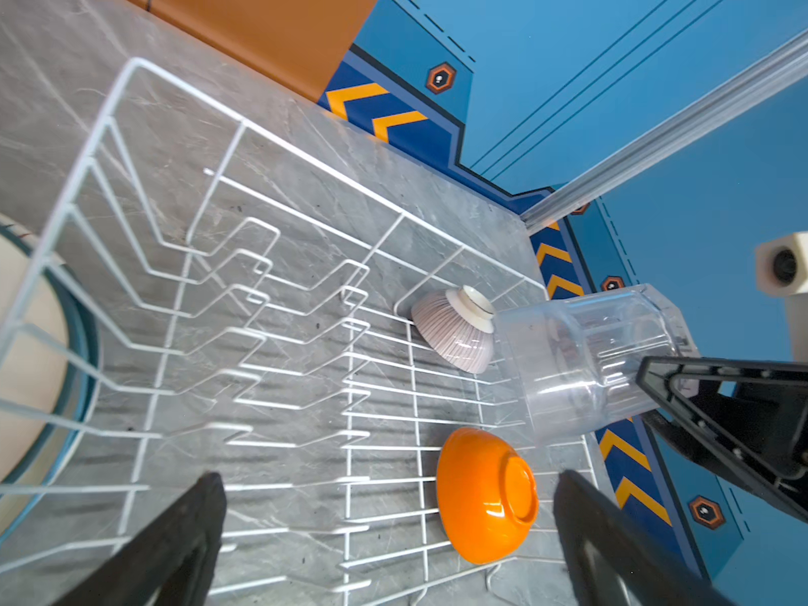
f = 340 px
Would the rack seen at x=268, y=373 get closer to the centre if the camera's view shifted left?
Answer: yes
Suppose a fan blew on the rack seen at x=268, y=373 from the side that faces away from the centre of the picture. Which way would it get pushed, left or right?
Answer: right
